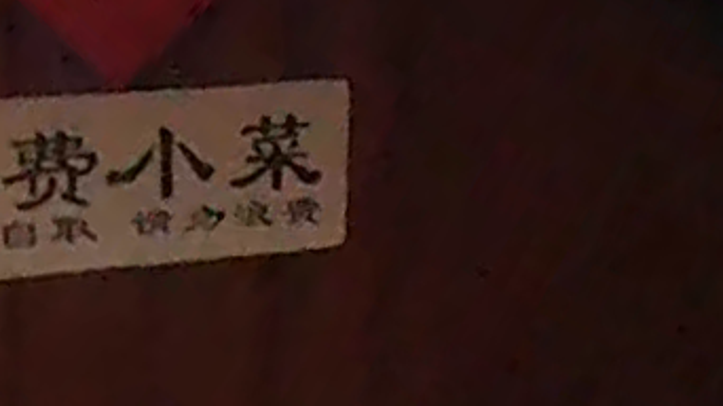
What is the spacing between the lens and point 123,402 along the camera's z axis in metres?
0.68

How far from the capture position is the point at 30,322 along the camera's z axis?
1.991ft

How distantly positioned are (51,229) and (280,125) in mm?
120

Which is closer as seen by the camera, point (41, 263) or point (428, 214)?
point (41, 263)

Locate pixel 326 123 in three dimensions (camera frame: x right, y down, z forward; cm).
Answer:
(-1.7, -3.9, 60.2)

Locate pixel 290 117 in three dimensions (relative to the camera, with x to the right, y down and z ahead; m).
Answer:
(-0.034, -0.042, 0.590)

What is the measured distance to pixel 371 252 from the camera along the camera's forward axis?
0.74 m

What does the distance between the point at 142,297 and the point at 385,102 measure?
0.17 meters

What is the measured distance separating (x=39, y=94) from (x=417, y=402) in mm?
356

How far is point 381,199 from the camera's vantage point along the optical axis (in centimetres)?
70.9

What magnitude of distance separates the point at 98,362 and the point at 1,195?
0.421ft

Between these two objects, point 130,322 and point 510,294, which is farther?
point 510,294

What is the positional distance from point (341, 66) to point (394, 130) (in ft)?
0.16

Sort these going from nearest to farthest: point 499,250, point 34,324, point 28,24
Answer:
1. point 28,24
2. point 34,324
3. point 499,250

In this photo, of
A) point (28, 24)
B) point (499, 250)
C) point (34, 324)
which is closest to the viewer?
point (28, 24)

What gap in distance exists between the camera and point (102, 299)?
0.61 meters

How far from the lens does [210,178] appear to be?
59.1 centimetres

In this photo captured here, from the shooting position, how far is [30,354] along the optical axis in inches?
24.39

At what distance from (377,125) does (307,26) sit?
71 millimetres

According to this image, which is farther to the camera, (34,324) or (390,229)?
(390,229)

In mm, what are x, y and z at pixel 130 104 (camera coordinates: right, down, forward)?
(-108, -46, 562)

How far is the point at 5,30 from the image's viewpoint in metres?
0.53

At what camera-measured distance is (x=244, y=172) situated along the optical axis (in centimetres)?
59.4
